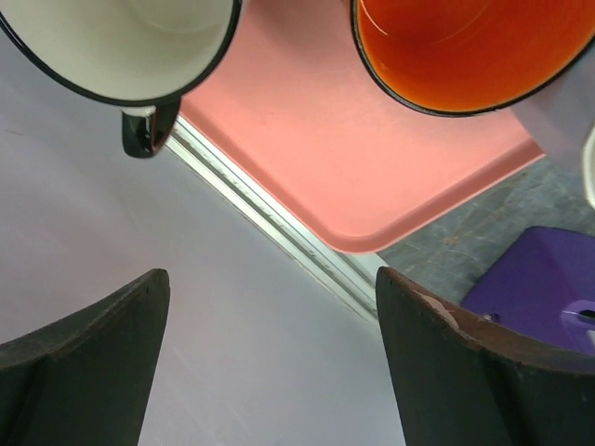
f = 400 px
[request] How big is the sideways gap from the hand to the white cup near (590, 118), and which way? Reply in plain English.
[reply] Around 109 mm to the right.
[request] Is the orange cup near (459, 56) on the gripper's line, within 50 mm? Answer yes or no.
[reply] No
[request] Are my finger tips less than 90 mm off from the tray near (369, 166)? Answer yes or no.
[reply] No
[request] The white cup near (590, 118): still ahead of the fingertips after they advance 70 mm in the direction they face? Answer yes or no.
[reply] No
[request] Quick check: fingertips to the orange cup near (459, 56), along the approach axis, how far? Reply in plain English.
[reply] Close to 108 mm.
